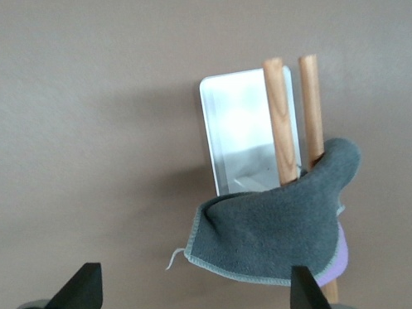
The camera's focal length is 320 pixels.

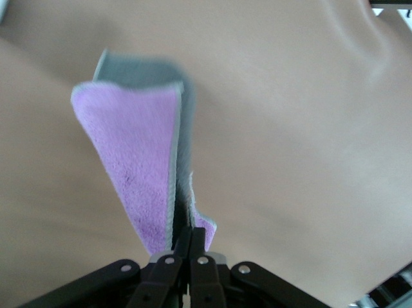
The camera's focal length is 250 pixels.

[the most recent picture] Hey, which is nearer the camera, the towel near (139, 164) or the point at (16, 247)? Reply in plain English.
the towel near (139, 164)
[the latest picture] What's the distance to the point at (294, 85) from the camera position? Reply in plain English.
Roughly 53.5 centimetres.
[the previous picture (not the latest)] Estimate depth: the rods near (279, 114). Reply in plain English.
The depth is 24.2 centimetres.
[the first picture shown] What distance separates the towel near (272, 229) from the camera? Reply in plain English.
Close to 26.2 centimetres.
